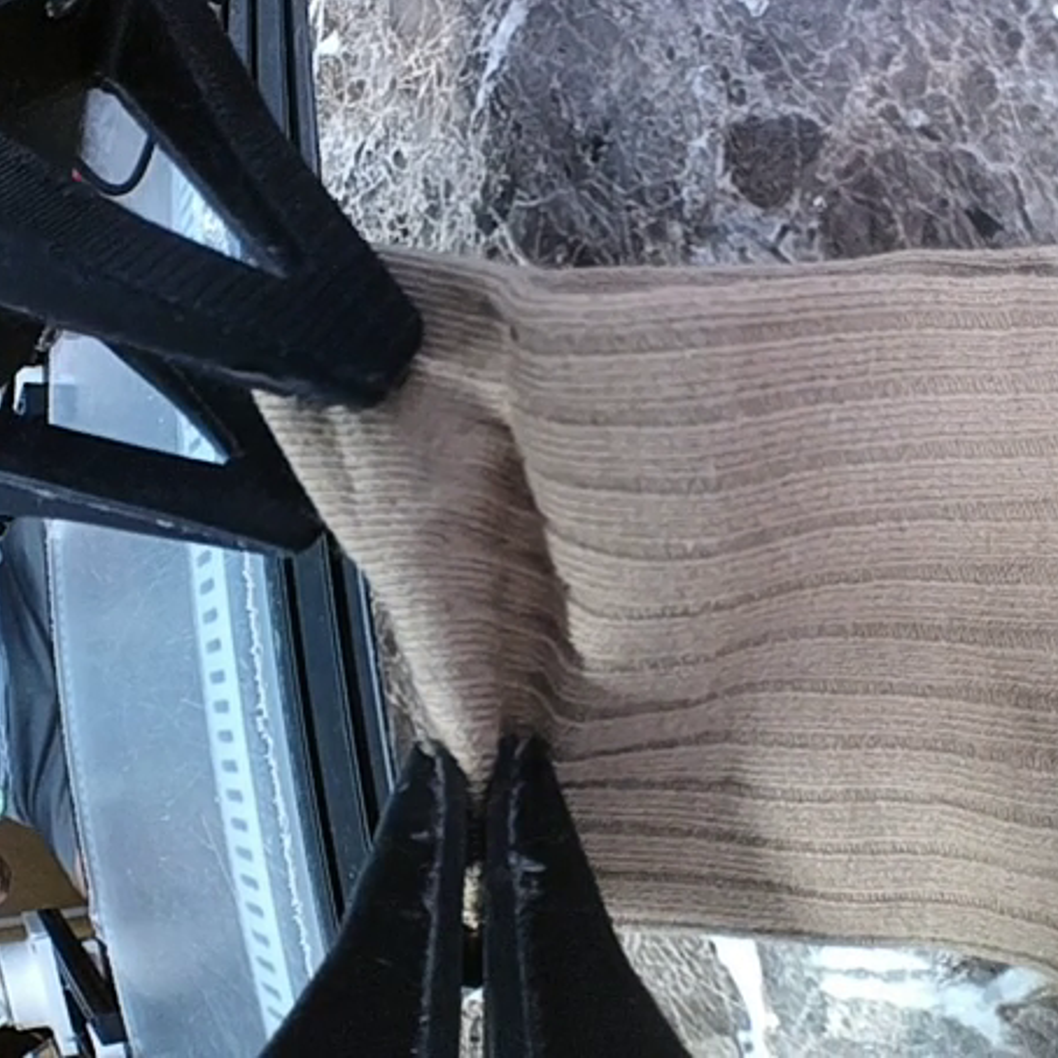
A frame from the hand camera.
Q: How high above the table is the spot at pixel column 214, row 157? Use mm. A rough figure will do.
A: 72mm
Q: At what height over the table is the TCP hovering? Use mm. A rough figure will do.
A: 50mm
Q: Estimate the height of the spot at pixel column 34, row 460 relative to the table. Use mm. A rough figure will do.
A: 87mm
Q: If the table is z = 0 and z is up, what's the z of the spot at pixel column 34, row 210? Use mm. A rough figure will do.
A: 93mm
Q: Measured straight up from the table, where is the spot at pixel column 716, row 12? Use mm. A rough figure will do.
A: 0mm
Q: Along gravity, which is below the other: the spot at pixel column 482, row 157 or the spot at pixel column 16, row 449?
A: the spot at pixel column 482, row 157
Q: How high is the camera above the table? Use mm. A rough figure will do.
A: 101mm
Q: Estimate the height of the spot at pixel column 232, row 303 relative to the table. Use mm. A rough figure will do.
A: 73mm
